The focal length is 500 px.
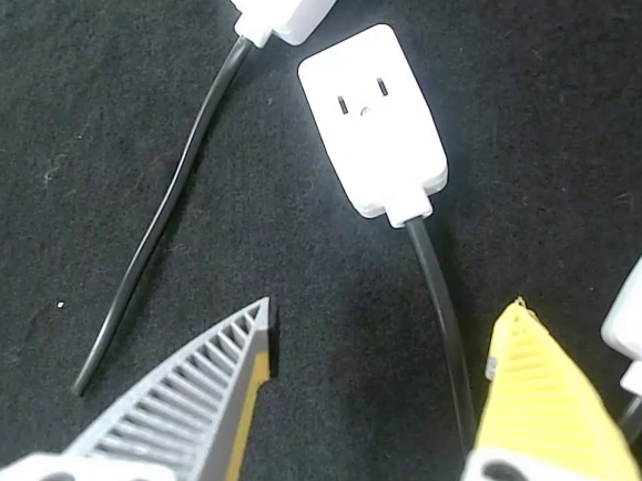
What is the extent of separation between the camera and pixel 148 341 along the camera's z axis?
0.171 metres

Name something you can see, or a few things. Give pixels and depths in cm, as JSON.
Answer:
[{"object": "socket", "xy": [375, 115], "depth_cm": 14.2}, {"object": "black counter", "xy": [42, 104], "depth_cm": 20.5}]

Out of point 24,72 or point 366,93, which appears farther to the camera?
point 24,72

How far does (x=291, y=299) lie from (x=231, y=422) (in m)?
0.071

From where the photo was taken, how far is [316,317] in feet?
0.516

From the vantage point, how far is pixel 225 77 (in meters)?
0.180

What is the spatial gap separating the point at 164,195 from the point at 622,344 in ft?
0.478

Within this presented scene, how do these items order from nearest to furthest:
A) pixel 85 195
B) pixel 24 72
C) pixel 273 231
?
pixel 273 231, pixel 85 195, pixel 24 72

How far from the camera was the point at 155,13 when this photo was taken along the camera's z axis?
0.199m

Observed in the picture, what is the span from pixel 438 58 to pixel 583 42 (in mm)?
42

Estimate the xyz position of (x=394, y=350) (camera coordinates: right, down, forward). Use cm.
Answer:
(2.1, 3.2, 14.9)

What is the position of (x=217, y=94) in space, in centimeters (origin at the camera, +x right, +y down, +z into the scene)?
(-3.7, -5.3, 18.0)

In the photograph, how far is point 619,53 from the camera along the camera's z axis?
5.89 inches

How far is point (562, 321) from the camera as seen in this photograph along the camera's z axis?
0.458ft

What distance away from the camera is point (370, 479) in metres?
0.144

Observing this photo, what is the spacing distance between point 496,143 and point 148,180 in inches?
4.73

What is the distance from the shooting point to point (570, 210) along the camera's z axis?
0.145 meters

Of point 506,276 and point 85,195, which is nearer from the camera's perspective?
point 506,276
